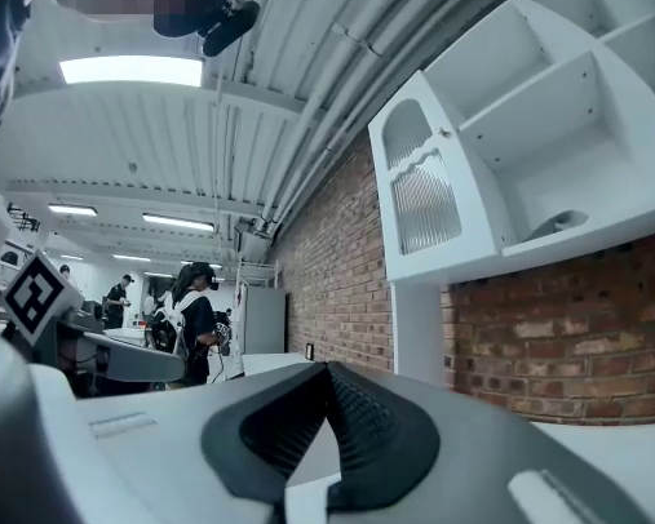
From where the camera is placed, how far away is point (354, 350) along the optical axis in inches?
45.02

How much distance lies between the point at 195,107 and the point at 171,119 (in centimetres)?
32.8

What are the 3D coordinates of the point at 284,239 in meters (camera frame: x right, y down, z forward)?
(-0.673, -0.359, 3.034)

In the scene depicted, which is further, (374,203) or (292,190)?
(292,190)

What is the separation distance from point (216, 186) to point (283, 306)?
6.393ft

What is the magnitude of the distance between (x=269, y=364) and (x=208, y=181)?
8.081ft

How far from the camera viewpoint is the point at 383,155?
607 millimetres

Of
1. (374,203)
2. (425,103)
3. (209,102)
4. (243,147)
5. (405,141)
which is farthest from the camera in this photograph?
(243,147)

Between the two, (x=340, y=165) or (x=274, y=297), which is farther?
(x=274, y=297)

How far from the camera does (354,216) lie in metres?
1.329

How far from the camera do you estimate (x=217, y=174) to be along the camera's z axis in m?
2.267

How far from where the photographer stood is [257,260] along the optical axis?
4346 millimetres

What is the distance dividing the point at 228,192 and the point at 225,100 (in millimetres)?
1701

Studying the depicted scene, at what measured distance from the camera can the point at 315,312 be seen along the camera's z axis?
170.7 cm

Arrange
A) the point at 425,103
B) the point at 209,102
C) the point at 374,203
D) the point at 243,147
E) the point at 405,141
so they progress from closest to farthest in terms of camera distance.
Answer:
the point at 425,103, the point at 405,141, the point at 374,203, the point at 209,102, the point at 243,147

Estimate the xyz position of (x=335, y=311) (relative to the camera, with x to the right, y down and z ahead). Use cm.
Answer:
(5.7, 36.9, 141.7)

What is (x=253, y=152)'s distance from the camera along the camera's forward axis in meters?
1.989

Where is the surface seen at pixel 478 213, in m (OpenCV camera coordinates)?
(0.296, -0.096, 0.322)

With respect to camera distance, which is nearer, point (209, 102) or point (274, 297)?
point (209, 102)

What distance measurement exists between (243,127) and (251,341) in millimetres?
2337

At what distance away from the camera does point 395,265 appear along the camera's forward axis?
519mm

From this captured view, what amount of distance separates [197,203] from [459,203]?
129.41 inches

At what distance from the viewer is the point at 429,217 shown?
0.446 metres
